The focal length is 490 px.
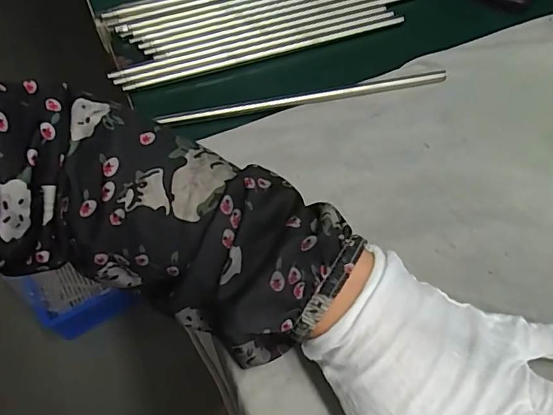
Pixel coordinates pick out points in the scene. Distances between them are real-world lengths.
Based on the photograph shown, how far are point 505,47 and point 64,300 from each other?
0.862 meters

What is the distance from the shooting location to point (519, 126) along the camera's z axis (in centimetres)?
34.5

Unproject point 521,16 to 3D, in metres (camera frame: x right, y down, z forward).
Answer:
(0.207, -0.161, 0.410)

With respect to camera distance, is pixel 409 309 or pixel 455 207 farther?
pixel 455 207

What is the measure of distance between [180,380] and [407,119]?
2.995 ft

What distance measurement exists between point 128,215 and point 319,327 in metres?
0.101

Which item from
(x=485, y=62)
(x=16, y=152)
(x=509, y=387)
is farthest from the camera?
(x=485, y=62)

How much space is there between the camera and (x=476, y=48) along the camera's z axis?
1.273 ft

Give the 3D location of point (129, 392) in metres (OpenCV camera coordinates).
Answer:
(-0.320, 0.404, 1.073)

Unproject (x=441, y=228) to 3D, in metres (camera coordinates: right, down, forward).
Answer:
(0.103, 0.013, 0.305)

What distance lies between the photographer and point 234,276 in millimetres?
220

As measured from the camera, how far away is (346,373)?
225 mm

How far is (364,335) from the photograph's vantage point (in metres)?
0.219

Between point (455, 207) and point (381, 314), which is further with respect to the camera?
point (455, 207)

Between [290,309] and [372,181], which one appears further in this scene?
[372,181]

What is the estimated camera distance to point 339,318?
0.719ft

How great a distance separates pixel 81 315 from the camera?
3.143 feet

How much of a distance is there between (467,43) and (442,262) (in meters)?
0.196

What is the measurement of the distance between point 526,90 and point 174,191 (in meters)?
0.284

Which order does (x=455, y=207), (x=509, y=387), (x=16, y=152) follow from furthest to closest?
(x=455, y=207) > (x=509, y=387) > (x=16, y=152)

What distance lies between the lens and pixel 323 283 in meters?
0.219

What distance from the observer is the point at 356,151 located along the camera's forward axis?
0.334 metres
